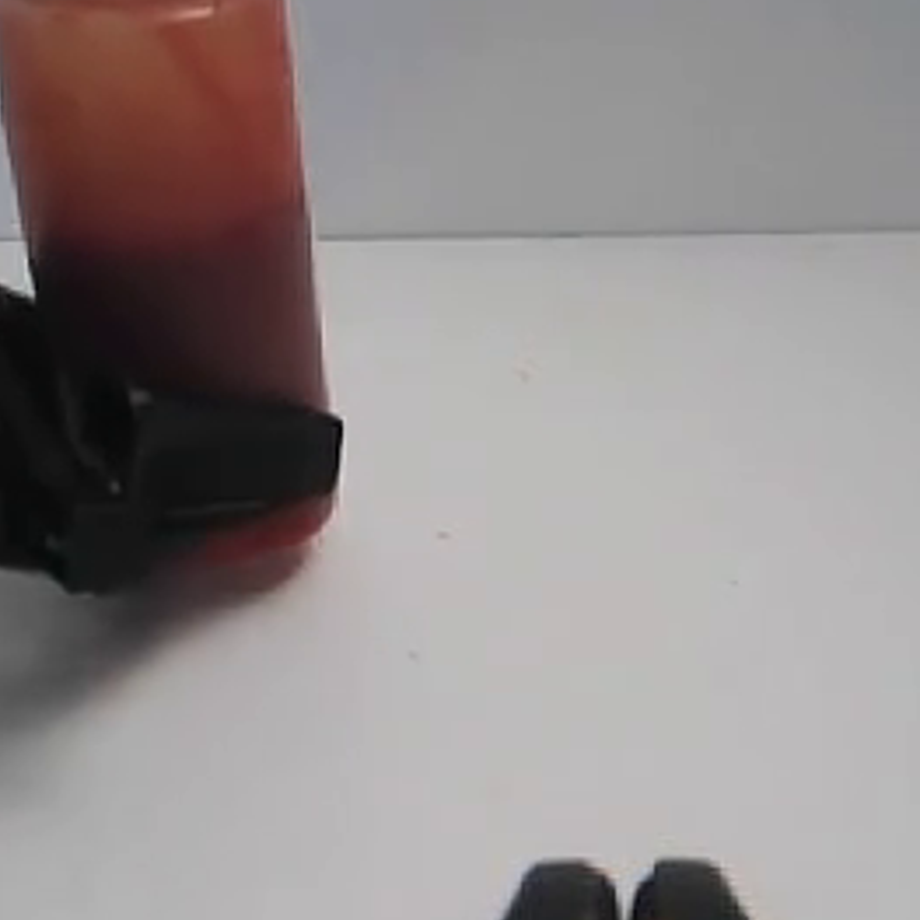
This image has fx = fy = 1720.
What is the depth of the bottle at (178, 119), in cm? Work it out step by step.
True size ≈ 7.1 cm
Opposite edges: (8, 139), (296, 106)
Size in pixels = √((296 − 8)² + (139 − 106)²) = 290 px
Distance = focal length × true size / size in pixels = 1720 × 7.1 / 290 = 42.1 cm
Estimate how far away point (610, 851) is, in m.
0.395
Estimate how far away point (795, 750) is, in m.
0.426
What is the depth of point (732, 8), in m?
0.653
